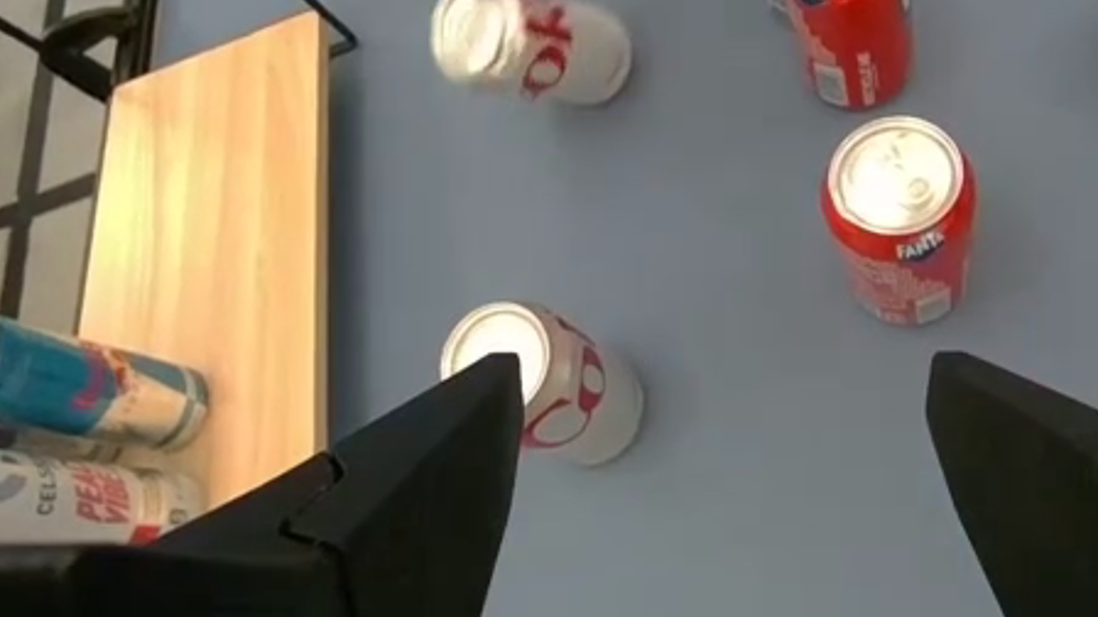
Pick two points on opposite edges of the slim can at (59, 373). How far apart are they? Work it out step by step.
Real size: about 4.7 cm
Edges: (51, 432), (64, 339)
Size in pixels = sqrt((64 - 51)^2 + (432 - 339)^2) = 94 px
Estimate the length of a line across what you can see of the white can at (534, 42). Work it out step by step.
Real size: about 13.1 cm
Edges: (432, 17), (631, 67)
Size in pixels = sqrt((631 - 432)^2 + (67 - 17)^2) = 205 px
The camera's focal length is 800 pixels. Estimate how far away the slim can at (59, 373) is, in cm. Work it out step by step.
Depth = focal length * real size / size in pixels = 800 * 4.7 / 94 = 40.0 cm
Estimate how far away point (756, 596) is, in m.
0.388
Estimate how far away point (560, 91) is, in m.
0.491
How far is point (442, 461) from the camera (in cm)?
7.6
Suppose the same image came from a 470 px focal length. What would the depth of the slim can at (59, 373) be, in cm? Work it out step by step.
Depth = focal length * real size / size in pixels = 470 * 4.7 / 94 = 23.5 cm
